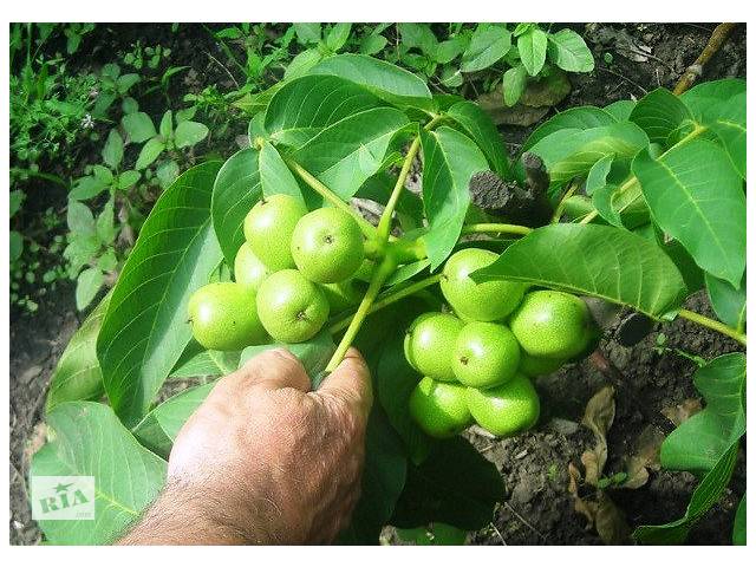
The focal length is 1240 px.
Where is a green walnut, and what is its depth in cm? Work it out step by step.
Location: (477, 293)
Edge pixels: (445, 264), (510, 312)
Span in pixels = sqrt((510 - 445)^2 + (312 - 264)^2) = 81 px
Real span ≈ 4.2 cm
Distance = focal length * real span / span in pixels = 1240 * 4.2 / 81 = 64.3 cm
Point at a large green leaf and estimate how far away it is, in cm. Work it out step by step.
Location: (158, 294)
Edge pixels: (118, 415), (208, 162)
Span in pixels = sqrt((208 - 118)^2 + (415 - 162)^2) = 269 px
Real span ≈ 15.3 cm
Distance = focal length * real span / span in pixels = 1240 * 15.3 / 269 = 70.5 cm
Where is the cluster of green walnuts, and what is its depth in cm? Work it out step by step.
Location: (489, 350)
Edge pixels: (414, 418), (567, 293)
Span in pixels = sqrt((567 - 414)^2 + (418 - 293)^2) = 198 px
Real span ≈ 10.4 cm
Distance = focal length * real span / span in pixels = 1240 * 10.4 / 198 = 65.1 cm
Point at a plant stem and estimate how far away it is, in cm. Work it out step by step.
Location: (401, 182)
Edge pixels: (378, 240), (437, 115)
Span in pixels = sqrt((437 - 378)^2 + (240 - 115)^2) = 138 px
Real span ≈ 7.5 cm
Distance = focal length * real span / span in pixels = 1240 * 7.5 / 138 = 67.4 cm
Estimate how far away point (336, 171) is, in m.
0.69
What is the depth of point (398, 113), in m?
0.70
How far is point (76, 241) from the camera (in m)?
0.84
